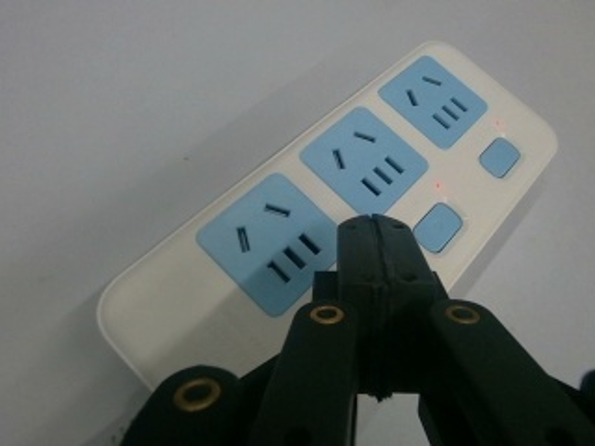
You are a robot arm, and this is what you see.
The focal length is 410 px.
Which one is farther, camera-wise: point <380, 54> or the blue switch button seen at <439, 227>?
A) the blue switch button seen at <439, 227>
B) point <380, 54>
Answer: B
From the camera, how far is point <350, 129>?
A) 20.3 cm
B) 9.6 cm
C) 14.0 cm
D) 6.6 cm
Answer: C
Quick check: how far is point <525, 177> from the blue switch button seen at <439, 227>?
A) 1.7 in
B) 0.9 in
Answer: A
